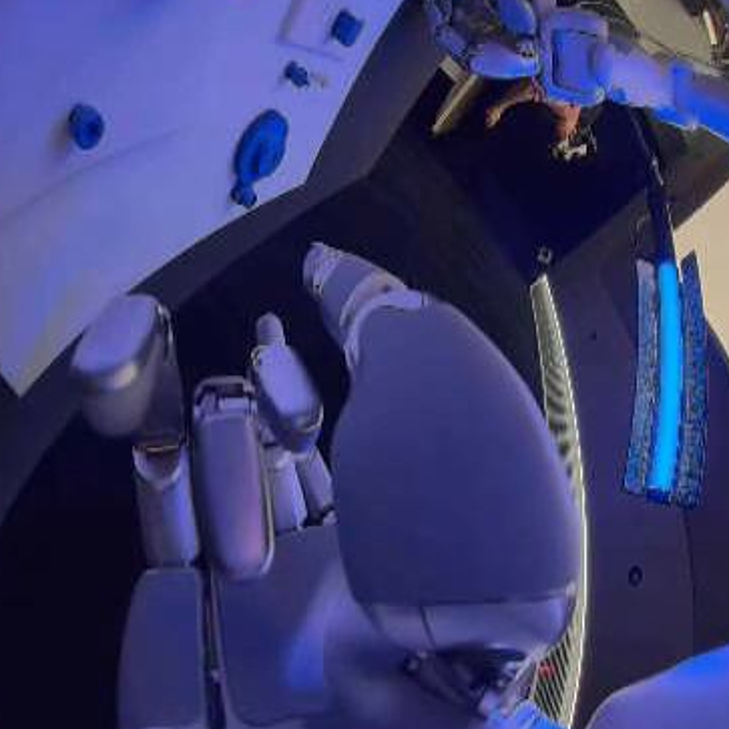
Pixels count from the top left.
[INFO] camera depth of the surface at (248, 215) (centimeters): 29.6
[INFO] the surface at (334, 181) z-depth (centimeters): 50.8
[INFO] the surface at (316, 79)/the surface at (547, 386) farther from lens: surface at (547, 386)
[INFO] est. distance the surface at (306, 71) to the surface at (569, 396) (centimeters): 207.4
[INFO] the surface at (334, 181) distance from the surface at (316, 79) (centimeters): 31.4
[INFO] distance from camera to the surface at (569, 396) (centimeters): 157.9
